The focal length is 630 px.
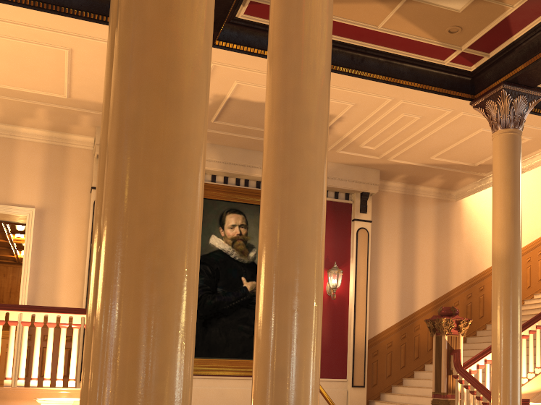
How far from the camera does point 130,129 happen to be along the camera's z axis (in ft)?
7.31

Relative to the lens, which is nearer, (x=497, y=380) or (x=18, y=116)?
(x=497, y=380)

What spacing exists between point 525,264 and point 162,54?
13161 millimetres

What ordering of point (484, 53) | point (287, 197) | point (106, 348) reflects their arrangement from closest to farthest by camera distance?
point (106, 348) → point (287, 197) → point (484, 53)

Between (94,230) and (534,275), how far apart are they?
12845 mm

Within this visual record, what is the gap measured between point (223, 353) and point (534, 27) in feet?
23.0

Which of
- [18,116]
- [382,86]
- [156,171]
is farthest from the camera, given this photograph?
[18,116]

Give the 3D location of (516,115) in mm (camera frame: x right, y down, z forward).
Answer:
(3035, -1070, 7909)

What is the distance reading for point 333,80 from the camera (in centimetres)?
896

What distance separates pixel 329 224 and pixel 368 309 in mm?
1824

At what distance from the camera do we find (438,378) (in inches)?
328

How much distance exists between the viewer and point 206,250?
11380 millimetres

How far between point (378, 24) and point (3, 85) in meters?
5.49

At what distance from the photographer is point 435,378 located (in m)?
8.40

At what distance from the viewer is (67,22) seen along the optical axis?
790 centimetres

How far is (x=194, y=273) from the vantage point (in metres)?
2.20

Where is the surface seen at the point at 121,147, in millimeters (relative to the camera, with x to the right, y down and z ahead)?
(-507, -179, 2229)

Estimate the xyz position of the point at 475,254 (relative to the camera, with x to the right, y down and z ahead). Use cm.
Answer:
(447, 111, 1347)

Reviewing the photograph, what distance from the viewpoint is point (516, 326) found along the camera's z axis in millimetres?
7244

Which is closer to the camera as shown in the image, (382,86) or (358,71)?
(358,71)

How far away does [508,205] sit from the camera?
7.64 m

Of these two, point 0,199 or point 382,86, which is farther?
point 0,199

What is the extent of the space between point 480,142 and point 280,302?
28.3 ft
